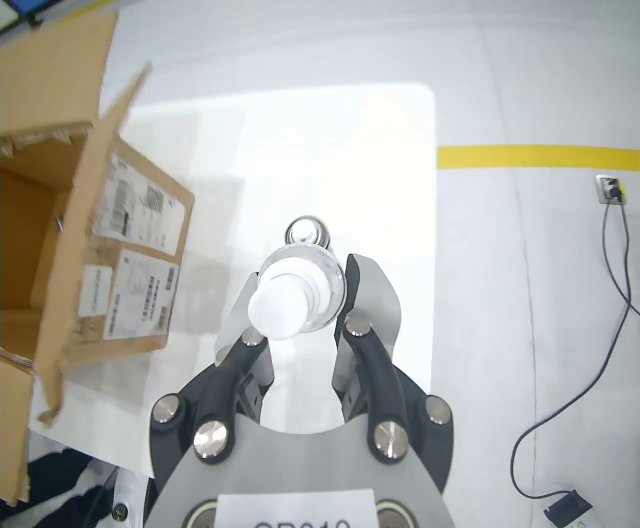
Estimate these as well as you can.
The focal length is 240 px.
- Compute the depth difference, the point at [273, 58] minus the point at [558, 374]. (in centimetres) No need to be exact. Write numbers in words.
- forty-six centimetres
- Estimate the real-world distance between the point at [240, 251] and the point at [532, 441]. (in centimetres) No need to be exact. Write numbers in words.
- one hundred seven centimetres
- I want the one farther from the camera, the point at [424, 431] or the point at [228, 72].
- the point at [228, 72]
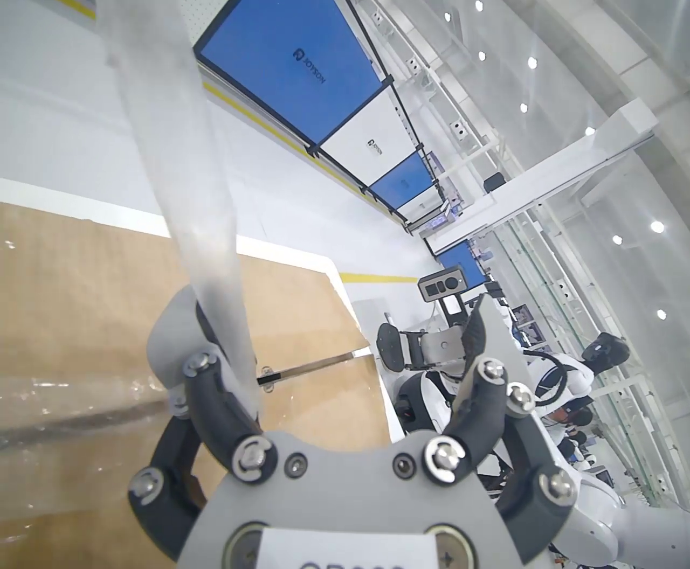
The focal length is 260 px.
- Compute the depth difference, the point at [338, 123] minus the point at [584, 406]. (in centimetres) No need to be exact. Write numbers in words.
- one hundred twenty-eight centimetres
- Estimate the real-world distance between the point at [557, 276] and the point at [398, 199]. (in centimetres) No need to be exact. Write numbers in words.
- four hundred twenty-two centimetres
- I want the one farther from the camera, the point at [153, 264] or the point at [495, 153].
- the point at [495, 153]
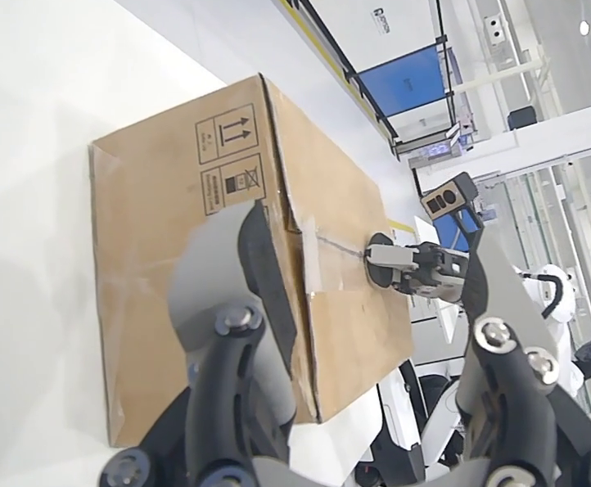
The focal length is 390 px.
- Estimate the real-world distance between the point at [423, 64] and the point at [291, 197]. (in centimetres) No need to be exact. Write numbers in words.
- four hundred forty-three centimetres
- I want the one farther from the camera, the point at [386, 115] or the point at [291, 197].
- the point at [386, 115]
